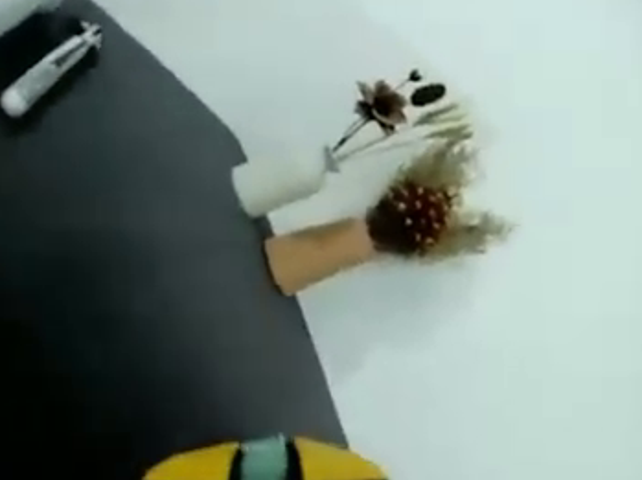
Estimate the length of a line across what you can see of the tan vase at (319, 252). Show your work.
Physical span ≈ 7.0 cm
Endpoints: (310, 228), (329, 276)
Span in pixels = √((329 - 310)² + (276 - 228)²) = 52 px
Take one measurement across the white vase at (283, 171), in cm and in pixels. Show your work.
Physical span ≈ 6.6 cm
Endpoints: (276, 154), (295, 200)
Span in pixels = √((295 - 276)² + (200 - 154)²) = 50 px
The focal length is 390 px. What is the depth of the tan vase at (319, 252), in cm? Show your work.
Depth = focal length · physical span / span in pixels = 390 · 7.0 / 52 = 52.5 cm
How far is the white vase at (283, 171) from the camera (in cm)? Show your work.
Depth = focal length · physical span / span in pixels = 390 · 6.6 / 50 = 51.5 cm
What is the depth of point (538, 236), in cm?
58.3
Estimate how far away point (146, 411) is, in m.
0.159
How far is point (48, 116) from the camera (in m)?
0.156
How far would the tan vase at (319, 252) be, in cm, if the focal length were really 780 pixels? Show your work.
Depth = focal length · physical span / span in pixels = 780 · 7.0 / 52 = 105.0 cm
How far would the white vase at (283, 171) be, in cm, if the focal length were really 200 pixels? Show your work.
Depth = focal length · physical span / span in pixels = 200 · 6.6 / 50 = 26.4 cm
